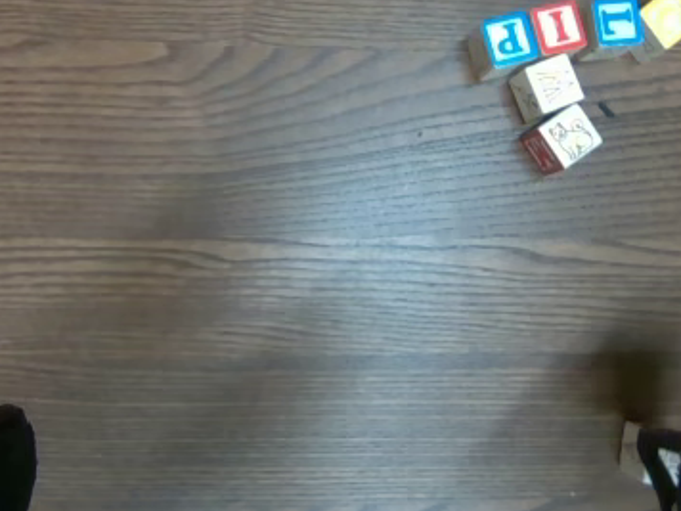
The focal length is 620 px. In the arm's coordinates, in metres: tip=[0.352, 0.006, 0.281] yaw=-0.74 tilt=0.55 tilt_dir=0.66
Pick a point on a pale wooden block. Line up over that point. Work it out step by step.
Pale wooden block: at (565, 136)
Where the gripper would land: (294, 318)
Offset right in the image ~ 0.160 m
Offset up in the image ~ 0.111 m
Image right, in the arm's axes = (cos(yaw), sin(yaw)) = (cos(-0.74), sin(-0.74)) = (0.738, -0.674)
Image up, in the arm's axes = (-sin(yaw), cos(yaw)) = (0.674, 0.738)
Move = offset right * image right + offset up * image up = 0.160 * (0.738, -0.674) + 0.111 * (0.674, 0.738) = (0.193, -0.026) m
New position = tip + move = (0.352, 0.006) + (0.193, -0.026) = (0.545, -0.020) m
Distance to move = sqrt(0.193**2 + (-0.026)**2) = 0.195 m
Already lined up (within 0.02 m)? 0.195 >= 0.02, so no
